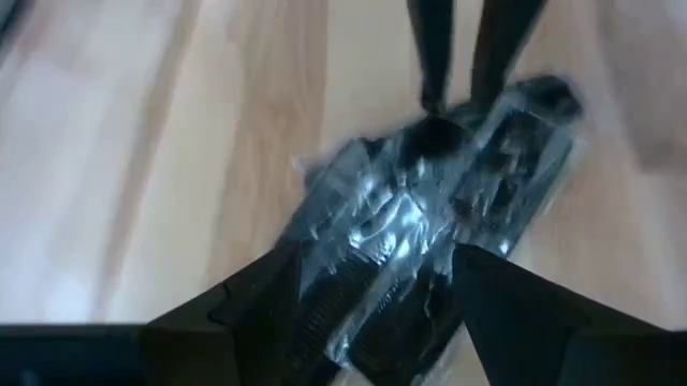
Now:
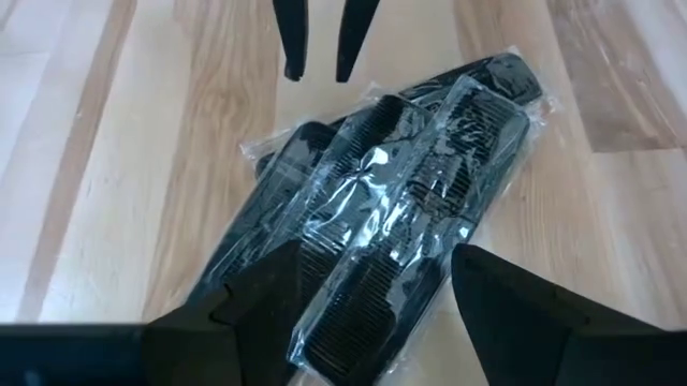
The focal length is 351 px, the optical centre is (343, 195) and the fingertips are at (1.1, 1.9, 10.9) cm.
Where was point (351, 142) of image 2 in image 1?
[395, 158]
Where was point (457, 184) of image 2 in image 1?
[498, 203]
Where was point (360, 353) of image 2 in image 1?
[399, 357]
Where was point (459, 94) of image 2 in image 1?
[501, 115]
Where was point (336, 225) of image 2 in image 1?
[381, 238]
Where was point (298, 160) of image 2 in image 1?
[346, 173]
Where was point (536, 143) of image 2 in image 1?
[578, 163]
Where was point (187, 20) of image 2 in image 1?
[240, 37]
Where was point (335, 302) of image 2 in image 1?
[379, 310]
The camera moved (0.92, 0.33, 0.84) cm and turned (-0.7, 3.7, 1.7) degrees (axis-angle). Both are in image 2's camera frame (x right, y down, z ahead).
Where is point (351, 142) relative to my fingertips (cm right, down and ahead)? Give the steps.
In image 1: (395, 158)
Lens distortion: small
Without the rotation = (395, 158) rotated by (0.7, -3.7, -1.7) degrees = (371, 153)
Parallax in x = 371 - 351 = 20 px
Pixels from centre = 371 - 343 = 28 px
Depth = (focal length * move right - pixels from centre * move ahead) / parallax = (351 * 0.92 - 28 * 0.84) / 20 = (322.92 - 23.52) / 20 = 299.4 / 20 = 15.0 cm
Right of the camera = (x - centre x) * depth / focal length = (351 - 343) * 15.0 / 351 = 0.3 cm
Down from the camera = (y - centre y) * depth / focal length = (142 - 195) * 15.0 / 351 = -2.3 cm
Offset = (right, down, depth) - fingertips = (0.3, -2.3, 15.0) - (1.1, 1.9, 10.9) = (-0.8, -4.2, 4.1) cm
Between the fingers? no
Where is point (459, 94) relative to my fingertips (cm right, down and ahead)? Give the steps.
In image 1: (501, 115)
Lens distortion: small
Without the rotation = (501, 115) rotated by (0.7, -3.7, -1.7) degrees = (472, 108)
Parallax in y = 108 - 94 = 14 px
Pixels from centre = 108 - 195 = -87 px
Depth = (focal length * move down - pixels from centre * move ahead) / parallax = (351 * 0.33 - (-87) * 0.84) / 14 = (115.83 - (-73.08)) / 14 = 188.91 / 14 = 13.5 cm
Right of the camera = (x - centre x) * depth / focal length = (459 - 343) * 13.5 / 351 = 4.5 cm
Down from the camera = (y - centre y) * depth / focal length = (94 - 195) * 13.5 / 351 = -3.9 cm
Offset = (right, down, depth) - fingertips = (4.5, -3.9, 13.5) - (1.1, 1.9, 10.9) = (3.4, -5.8, 2.6) cm
Between the fingers? no
